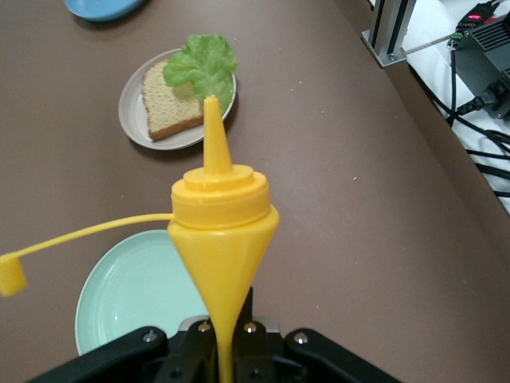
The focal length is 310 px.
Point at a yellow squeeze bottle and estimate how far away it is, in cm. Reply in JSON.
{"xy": [224, 223], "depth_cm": 11.0}
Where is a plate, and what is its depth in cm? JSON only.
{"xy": [140, 286], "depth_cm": 41.2}
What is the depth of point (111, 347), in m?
0.105
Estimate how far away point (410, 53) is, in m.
0.488
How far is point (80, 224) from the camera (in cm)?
47.2
